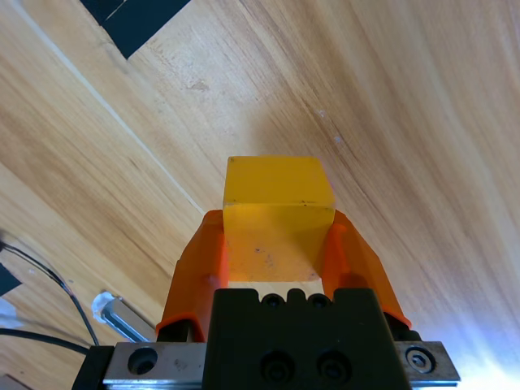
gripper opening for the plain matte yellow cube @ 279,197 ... 4 centimeters
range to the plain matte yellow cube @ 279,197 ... 12 centimeters
